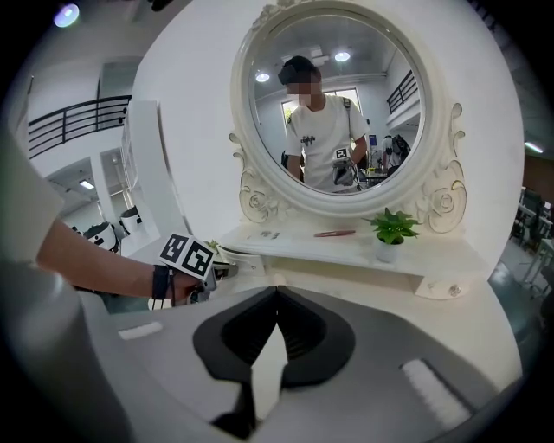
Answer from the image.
Which is closer to where the photo was taken from, the point at 266,132 or the point at 190,257?
=> the point at 190,257
How far is the point at 215,267 from where the picture was taken?
=> approx. 0.258 metres
Estimate how far the point at 251,195 lies from the point at 215,267 in the physical scene.
=> approx. 0.246 metres
Let me know the depth of the point at 251,195.
=> approx. 0.413 metres
